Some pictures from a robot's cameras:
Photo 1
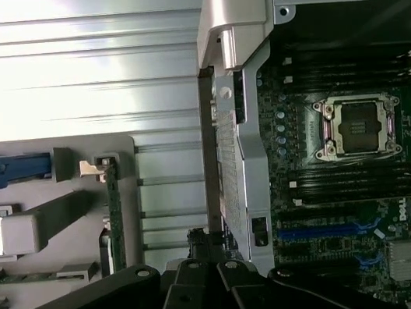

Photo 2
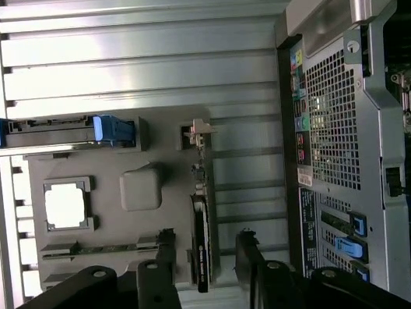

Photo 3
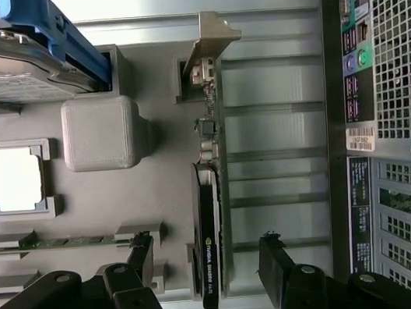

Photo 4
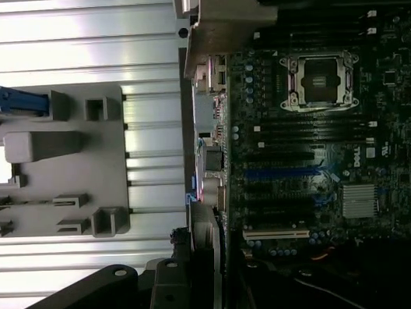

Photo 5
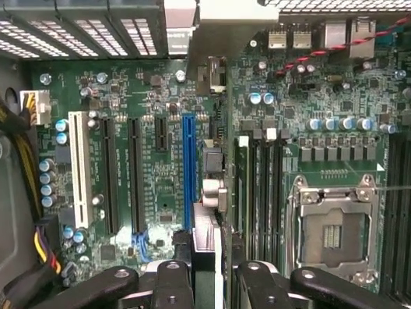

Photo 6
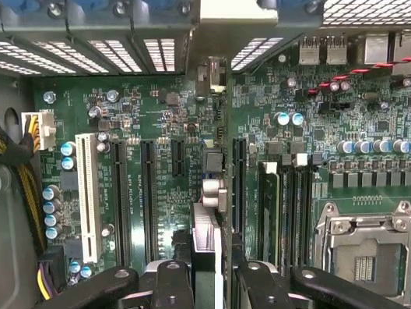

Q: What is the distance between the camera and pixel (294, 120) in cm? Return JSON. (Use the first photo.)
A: {"result_cm": 35.6}
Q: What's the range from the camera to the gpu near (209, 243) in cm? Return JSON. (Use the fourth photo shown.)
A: {"result_cm": 13.2}
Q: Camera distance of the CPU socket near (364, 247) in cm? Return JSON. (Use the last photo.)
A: {"result_cm": 22.8}
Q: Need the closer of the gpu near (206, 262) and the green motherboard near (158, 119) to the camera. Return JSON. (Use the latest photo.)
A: {"result": "gpu"}
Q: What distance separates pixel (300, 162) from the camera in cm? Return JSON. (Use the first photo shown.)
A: {"result_cm": 35.9}
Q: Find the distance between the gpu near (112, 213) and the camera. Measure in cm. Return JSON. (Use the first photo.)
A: {"result_cm": 29.1}
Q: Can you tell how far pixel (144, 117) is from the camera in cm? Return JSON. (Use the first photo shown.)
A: {"result_cm": 36.3}
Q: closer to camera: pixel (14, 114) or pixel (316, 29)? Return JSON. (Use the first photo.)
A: {"result": "pixel (316, 29)"}
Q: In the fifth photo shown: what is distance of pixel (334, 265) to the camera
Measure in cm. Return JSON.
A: {"result_cm": 25.6}
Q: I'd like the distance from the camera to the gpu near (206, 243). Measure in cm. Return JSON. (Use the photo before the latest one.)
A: {"result_cm": 13.0}
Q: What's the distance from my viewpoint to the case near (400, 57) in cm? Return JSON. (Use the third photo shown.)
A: {"result_cm": 18.7}
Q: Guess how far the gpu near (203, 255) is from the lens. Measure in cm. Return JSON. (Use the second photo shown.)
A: {"result_cm": 29.3}
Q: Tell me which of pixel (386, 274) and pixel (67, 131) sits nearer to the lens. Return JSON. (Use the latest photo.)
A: {"result": "pixel (67, 131)"}
